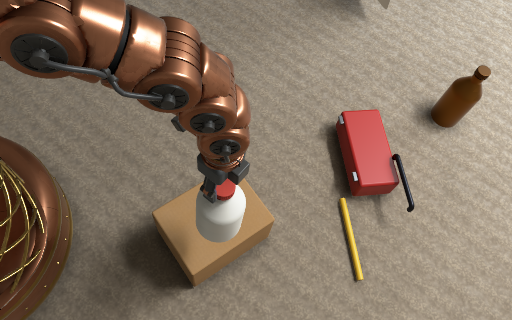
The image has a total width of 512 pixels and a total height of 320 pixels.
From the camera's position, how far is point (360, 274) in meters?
1.24

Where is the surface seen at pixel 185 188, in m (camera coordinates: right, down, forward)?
(-0.217, 0.088, 1.326)

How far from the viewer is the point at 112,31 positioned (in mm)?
409

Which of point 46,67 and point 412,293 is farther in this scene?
point 412,293

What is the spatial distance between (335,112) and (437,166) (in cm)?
38.4

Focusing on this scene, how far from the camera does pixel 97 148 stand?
1360 millimetres

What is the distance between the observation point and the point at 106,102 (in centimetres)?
143.7

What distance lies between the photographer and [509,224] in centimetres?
137.0

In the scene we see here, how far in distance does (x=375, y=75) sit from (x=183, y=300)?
3.384 ft

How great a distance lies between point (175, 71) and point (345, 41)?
1.33 meters

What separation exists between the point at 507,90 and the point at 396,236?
0.77 m

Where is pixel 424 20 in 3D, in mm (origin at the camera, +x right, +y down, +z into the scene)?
(681, -563, 1741)

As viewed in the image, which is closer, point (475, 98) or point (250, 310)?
point (250, 310)

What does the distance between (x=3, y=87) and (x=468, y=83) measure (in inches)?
59.20

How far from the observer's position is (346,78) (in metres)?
1.57

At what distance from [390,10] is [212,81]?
1487 mm

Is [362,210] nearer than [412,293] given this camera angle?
No

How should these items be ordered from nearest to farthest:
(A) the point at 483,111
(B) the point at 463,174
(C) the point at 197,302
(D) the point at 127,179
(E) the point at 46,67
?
(E) the point at 46,67 → (C) the point at 197,302 → (D) the point at 127,179 → (B) the point at 463,174 → (A) the point at 483,111

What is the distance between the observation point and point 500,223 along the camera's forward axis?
136.9cm

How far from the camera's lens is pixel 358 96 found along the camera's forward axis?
1.54 metres

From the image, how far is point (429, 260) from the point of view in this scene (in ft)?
4.24

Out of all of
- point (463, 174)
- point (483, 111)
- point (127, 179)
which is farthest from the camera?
point (483, 111)

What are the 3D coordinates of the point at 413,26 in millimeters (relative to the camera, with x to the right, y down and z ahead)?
(629, -533, 1720)
